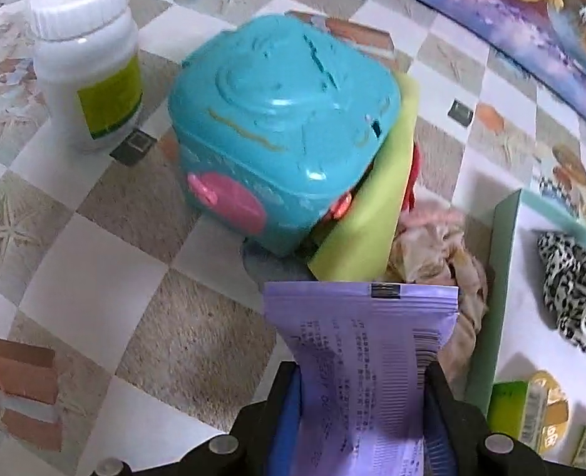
distance camera to the yellow-green cloth near (377, 195) (mm) = 169
farther one between the teal toy box near (283, 120) and the pink floral scrunchie near (439, 245) = pink floral scrunchie
more remote of the white bottle near (86, 51) and the purple packet near (358, 408) = white bottle
estimated depth of point (390, 150) (mm) = 170
the checked tablecloth near (45, 220) distance from lens (mm) = 184
measured depth of point (395, 475) (mm) = 96
nearer item, point (213, 381) vs point (375, 278) = point (213, 381)
